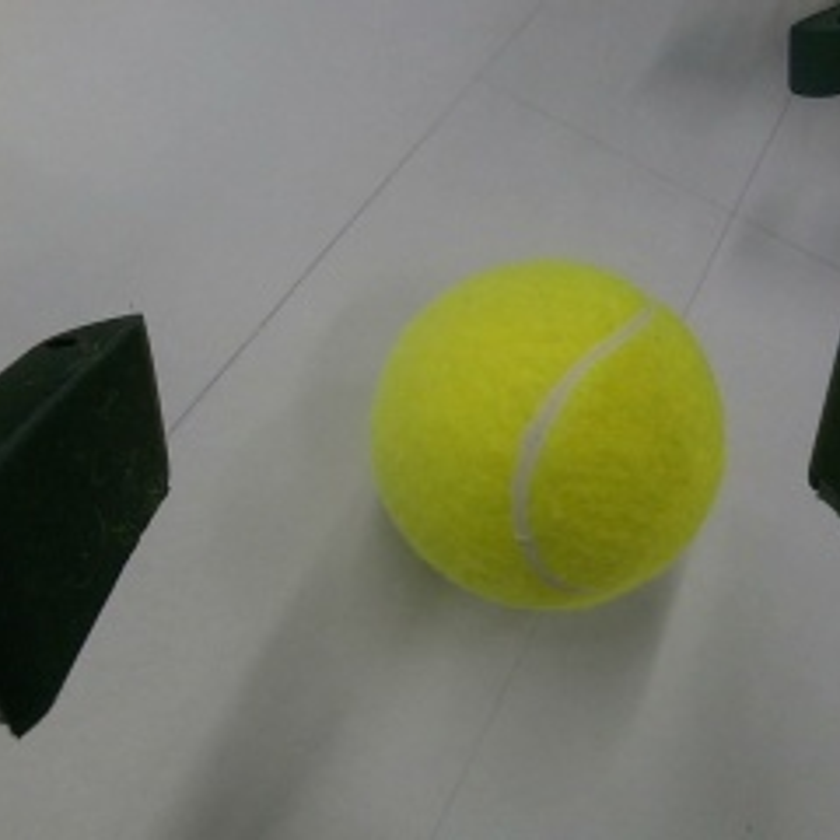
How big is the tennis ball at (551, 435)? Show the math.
True size: about 6.2 cm
Opposite edges: (372, 435), (722, 435)
Size in the image = 722 - 372 = 350 px
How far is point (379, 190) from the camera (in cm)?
21.6
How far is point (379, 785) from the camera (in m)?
0.146
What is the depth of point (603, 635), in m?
0.167
